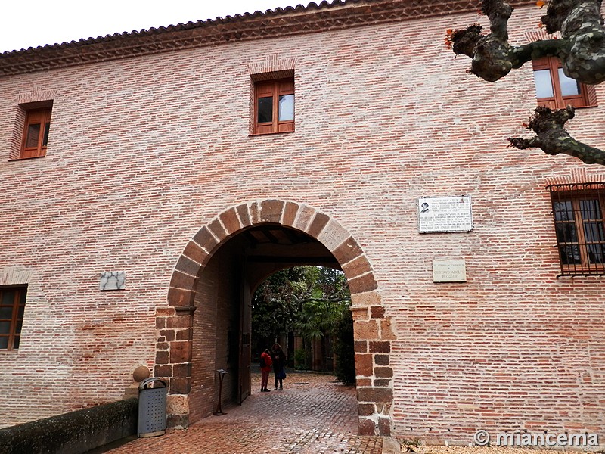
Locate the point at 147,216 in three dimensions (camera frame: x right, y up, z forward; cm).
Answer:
(-280, 19, 810)

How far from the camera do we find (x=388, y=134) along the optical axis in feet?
25.0

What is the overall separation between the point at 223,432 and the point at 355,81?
20.6 feet

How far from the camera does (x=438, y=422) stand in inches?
251

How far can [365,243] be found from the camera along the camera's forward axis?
719 centimetres

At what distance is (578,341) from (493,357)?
1.19 metres

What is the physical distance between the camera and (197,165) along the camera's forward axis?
816 centimetres

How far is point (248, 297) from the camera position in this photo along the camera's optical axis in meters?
11.7

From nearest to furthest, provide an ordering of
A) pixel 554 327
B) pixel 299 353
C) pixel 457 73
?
pixel 554 327 → pixel 457 73 → pixel 299 353

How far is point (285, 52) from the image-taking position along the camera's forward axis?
834 cm

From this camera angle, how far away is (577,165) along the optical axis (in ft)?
22.7

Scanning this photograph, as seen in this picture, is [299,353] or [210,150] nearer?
[210,150]

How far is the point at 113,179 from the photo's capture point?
8.46 metres

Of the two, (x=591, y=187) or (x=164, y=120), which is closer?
(x=591, y=187)

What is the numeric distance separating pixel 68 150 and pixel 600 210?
9470mm

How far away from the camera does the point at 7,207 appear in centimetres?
887

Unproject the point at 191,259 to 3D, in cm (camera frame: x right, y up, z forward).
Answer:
(-192, -56, 775)

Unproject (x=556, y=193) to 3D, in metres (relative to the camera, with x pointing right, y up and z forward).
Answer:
(3.91, 0.52, 6.89)

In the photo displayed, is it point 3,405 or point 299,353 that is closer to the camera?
point 3,405

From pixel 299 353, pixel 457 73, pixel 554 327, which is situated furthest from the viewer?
pixel 299 353

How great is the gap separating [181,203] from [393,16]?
507cm

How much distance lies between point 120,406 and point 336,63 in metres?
6.67

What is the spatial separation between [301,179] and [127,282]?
3567 millimetres
